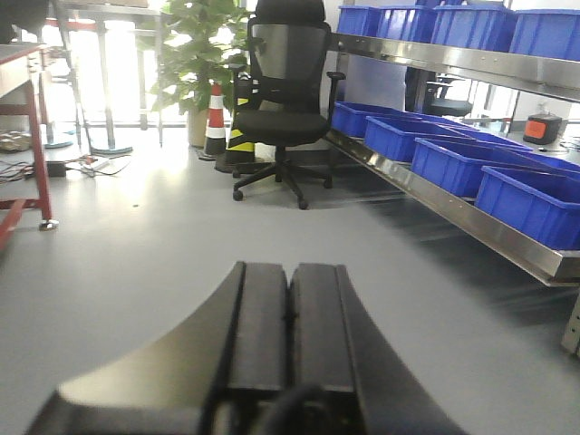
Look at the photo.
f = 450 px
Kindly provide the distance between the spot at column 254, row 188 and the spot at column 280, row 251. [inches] approximately 31.0 in
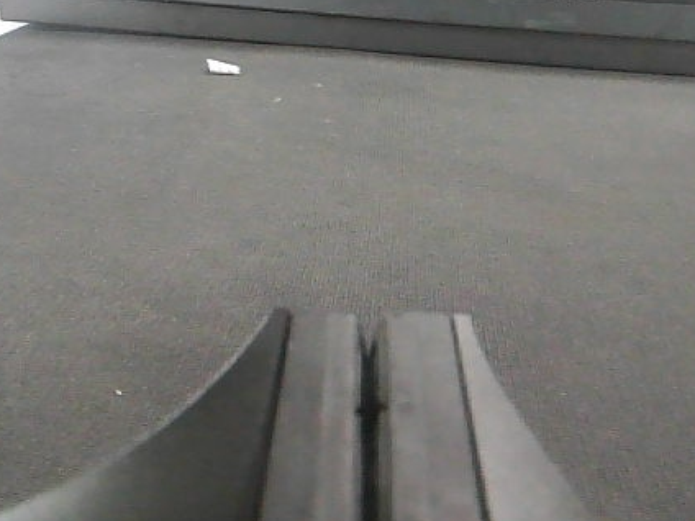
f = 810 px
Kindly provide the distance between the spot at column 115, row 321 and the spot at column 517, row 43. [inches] approximately 26.9 in
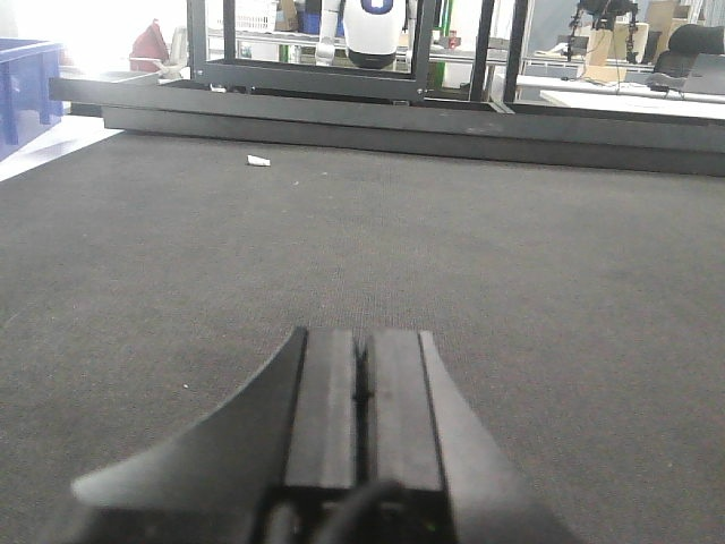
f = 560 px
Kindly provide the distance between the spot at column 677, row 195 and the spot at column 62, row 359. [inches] approximately 32.3 in
